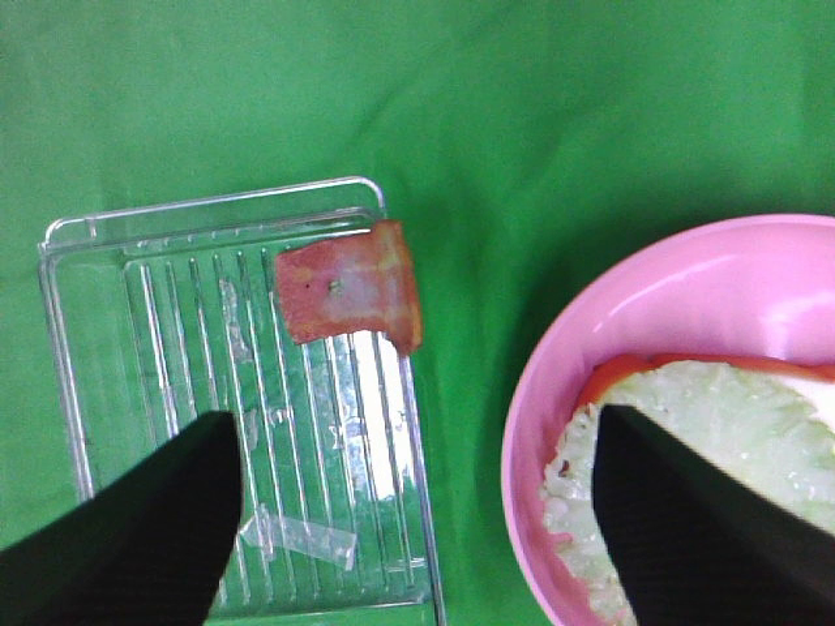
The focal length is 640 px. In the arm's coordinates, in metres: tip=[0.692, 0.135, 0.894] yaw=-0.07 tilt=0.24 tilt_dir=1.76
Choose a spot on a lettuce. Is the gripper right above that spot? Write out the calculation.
Lettuce: pixel (711, 445)
Spot straight below the gripper: (430, 309)
Offset right in the picture ≈ 0.111 m
Offset up in the picture ≈ -0.045 m
Picture right, in the arm's axes = (cos(yaw), sin(yaw)) = (cos(-0.07), sin(-0.07)) = (0.998, -0.070)
Picture up, in the arm's axes = (-sin(yaw), cos(yaw)) = (0.070, 0.998)
Move = offset right × picture right + offset up × picture up = 0.111 × (0.998, -0.070) + (-0.045) × (0.070, 0.998) = (0.108, -0.053) m
Target = tip + move = (0.692, 0.135) + (0.108, -0.053) = (0.800, 0.082) m
Distance to move = √(0.108² + (-0.053)²) = 0.120 m
Lined up (within 0.02 m)? 0.120 ≥ 0.02, so no
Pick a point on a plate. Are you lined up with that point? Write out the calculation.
Plate: pixel (679, 294)
Spot straight below the gripper: (430, 309)
Offset right in the picture ≈ 0.102 m
Offset up in the picture ≈ 0.011 m
Picture right, in the arm's axes = (cos(yaw), sin(yaw)) = (cos(-0.07), sin(-0.07)) = (0.998, -0.070)
Picture up, in the arm's axes = (-sin(yaw), cos(yaw)) = (0.070, 0.998)
Move = offset right × picture right + offset up × picture up = 0.102 × (0.998, -0.070) + 0.011 × (0.070, 0.998) = (0.103, 0.004) m
Target = tip + move = (0.692, 0.135) + (0.103, 0.004) = (0.795, 0.139) m
Distance to move = √(0.103² + 0.004²) = 0.103 m
Lined up (within 0.02 m)? 0.103 ≥ 0.02, so no
